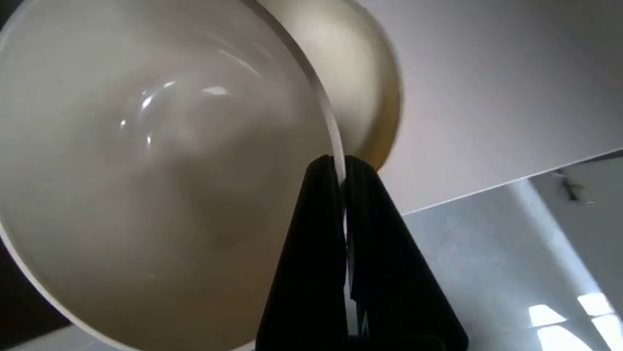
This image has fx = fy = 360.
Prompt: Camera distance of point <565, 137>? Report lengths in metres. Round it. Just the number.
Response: 0.19

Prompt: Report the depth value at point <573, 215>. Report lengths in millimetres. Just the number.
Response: 376

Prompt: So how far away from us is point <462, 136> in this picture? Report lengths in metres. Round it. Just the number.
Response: 0.20

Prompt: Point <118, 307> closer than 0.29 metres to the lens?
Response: yes

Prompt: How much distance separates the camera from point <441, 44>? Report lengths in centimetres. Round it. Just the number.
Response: 21

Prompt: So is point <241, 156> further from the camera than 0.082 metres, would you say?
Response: yes

